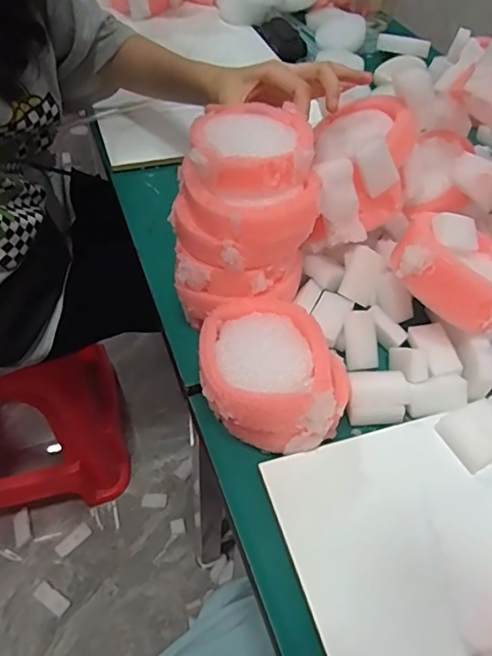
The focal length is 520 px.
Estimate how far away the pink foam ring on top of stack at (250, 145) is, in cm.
39.2
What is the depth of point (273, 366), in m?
0.366
